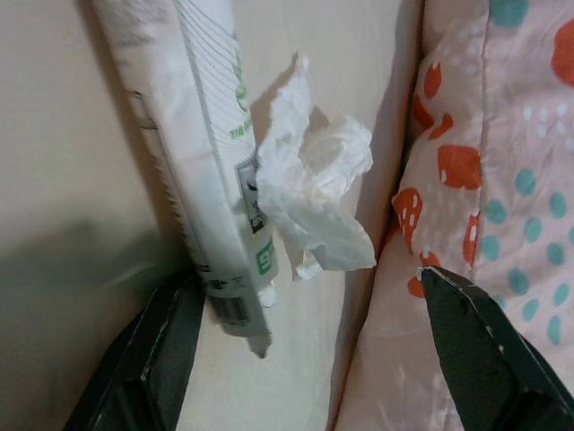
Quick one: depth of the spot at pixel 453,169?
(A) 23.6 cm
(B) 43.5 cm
(A) 23.6 cm
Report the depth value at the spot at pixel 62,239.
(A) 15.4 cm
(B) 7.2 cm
(B) 7.2 cm
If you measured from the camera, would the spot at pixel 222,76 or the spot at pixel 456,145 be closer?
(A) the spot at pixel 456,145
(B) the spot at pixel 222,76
(B) the spot at pixel 222,76
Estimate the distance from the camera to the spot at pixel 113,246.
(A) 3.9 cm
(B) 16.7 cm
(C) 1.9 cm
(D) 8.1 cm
(D) 8.1 cm
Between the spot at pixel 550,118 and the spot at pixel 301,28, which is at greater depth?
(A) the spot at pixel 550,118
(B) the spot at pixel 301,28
(A) the spot at pixel 550,118
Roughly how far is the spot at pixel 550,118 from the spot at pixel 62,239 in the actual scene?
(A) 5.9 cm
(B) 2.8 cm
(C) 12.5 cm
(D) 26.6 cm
(D) 26.6 cm
